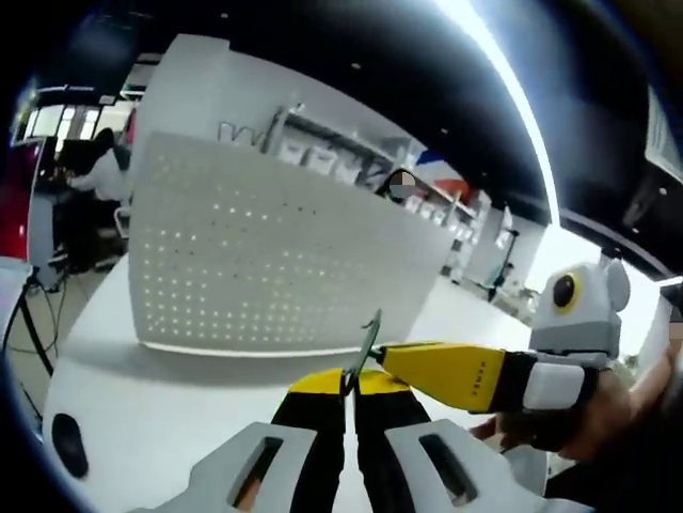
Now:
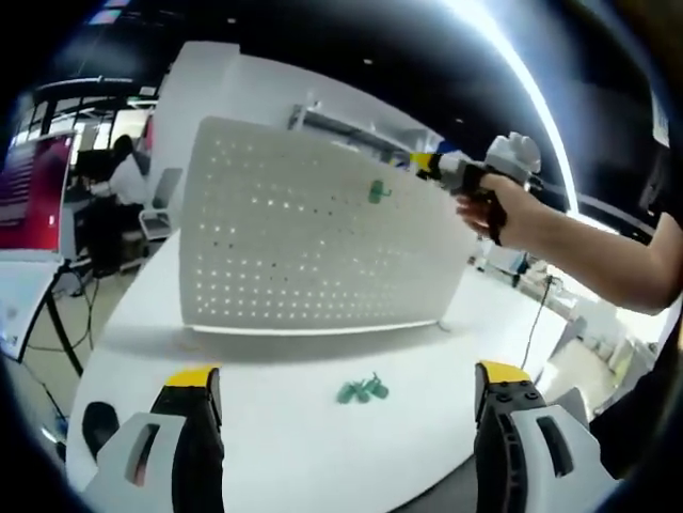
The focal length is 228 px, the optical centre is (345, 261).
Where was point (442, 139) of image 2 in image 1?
[425, 148]
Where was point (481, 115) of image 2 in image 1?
[467, 126]
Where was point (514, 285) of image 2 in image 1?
[489, 300]
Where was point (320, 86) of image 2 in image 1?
[306, 88]
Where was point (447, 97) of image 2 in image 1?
[434, 107]
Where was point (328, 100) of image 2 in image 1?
[312, 103]
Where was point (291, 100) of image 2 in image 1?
[276, 101]
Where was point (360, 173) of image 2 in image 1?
[310, 192]
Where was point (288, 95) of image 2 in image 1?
[273, 95]
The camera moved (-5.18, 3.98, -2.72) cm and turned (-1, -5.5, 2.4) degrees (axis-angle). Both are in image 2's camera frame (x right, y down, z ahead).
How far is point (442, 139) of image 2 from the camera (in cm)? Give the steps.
In image 1: (425, 148)
Lens distortion: too large to triangulate
Depth ≈ 347.8 cm
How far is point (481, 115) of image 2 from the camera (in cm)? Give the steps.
In image 1: (467, 126)
Lens distortion: too large to triangulate
Depth ≈ 233.5 cm
